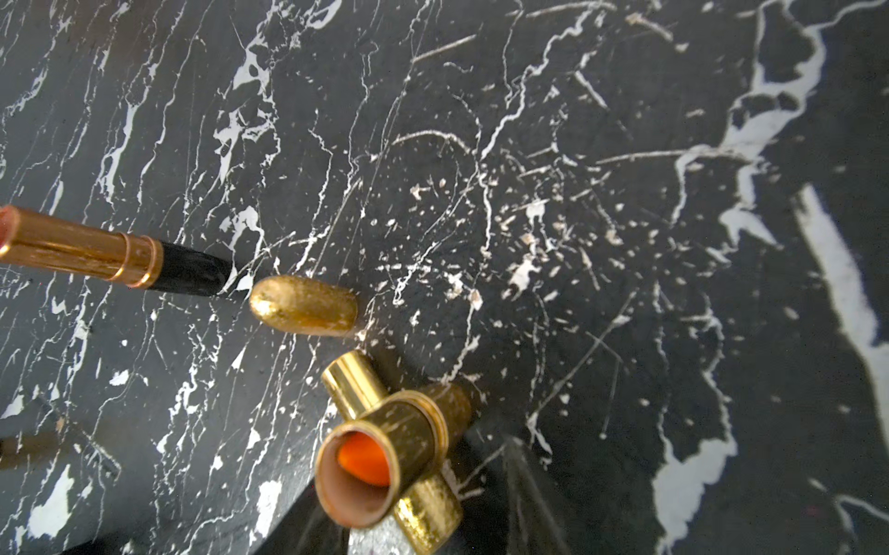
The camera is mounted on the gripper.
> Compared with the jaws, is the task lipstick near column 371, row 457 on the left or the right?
left
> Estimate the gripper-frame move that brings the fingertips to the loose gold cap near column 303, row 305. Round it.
left by 4 cm, up by 4 cm, forward by 2 cm
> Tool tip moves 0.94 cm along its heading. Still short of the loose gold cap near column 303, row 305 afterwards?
yes
